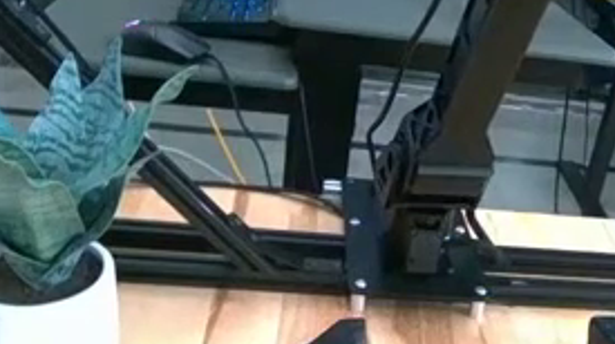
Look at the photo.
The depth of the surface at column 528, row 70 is 91.7 centimetres.
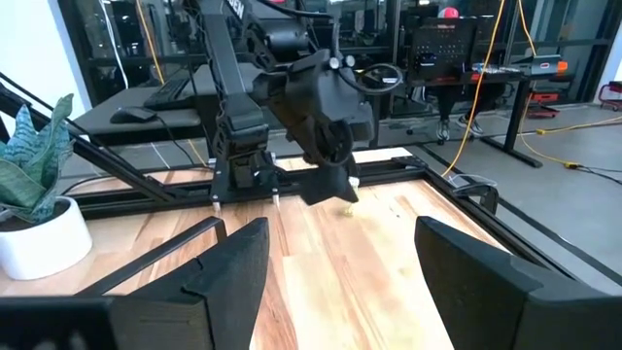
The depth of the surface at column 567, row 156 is 279.8 centimetres.
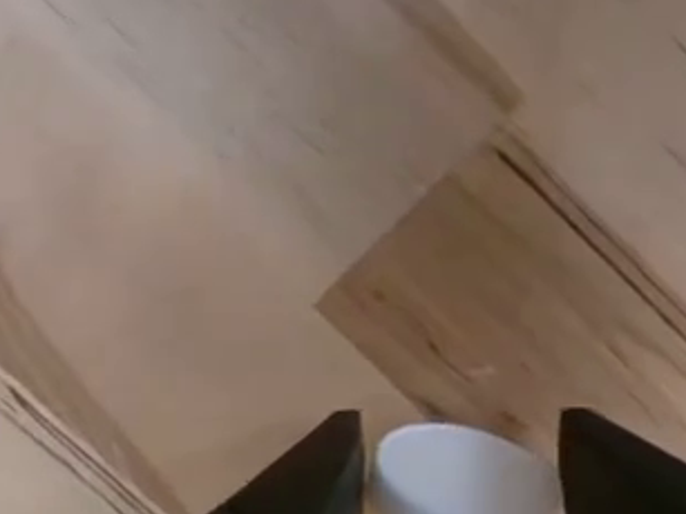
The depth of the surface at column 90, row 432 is 11.9 centimetres.
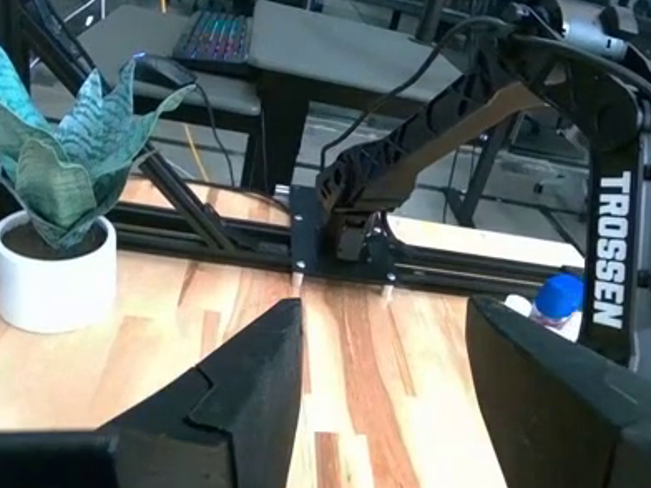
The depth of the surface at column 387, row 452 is 44.0 centimetres.
